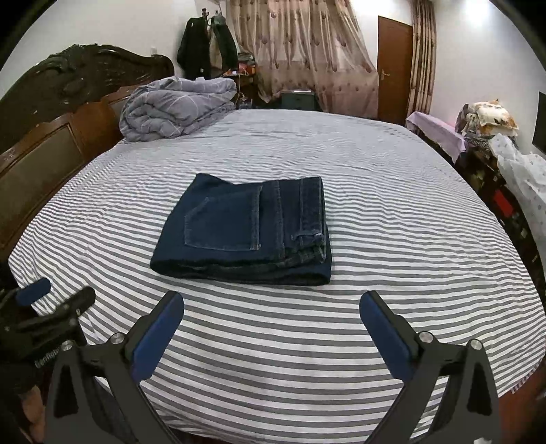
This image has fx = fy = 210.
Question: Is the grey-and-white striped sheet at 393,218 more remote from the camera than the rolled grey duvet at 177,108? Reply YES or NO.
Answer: NO

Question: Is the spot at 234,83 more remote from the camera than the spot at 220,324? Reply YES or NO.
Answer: YES

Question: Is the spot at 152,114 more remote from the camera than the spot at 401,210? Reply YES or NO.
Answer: YES

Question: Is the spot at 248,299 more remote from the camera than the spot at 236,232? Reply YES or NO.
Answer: NO

